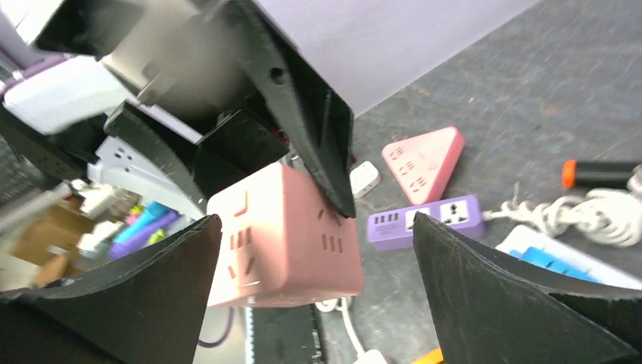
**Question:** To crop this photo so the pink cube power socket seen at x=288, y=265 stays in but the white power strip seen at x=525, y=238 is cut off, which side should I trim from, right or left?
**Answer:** right

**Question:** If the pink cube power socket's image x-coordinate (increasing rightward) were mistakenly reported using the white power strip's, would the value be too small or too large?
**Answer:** too large

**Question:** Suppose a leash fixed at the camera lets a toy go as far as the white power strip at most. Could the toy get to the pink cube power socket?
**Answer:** yes

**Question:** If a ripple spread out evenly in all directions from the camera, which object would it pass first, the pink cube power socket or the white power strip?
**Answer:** the pink cube power socket

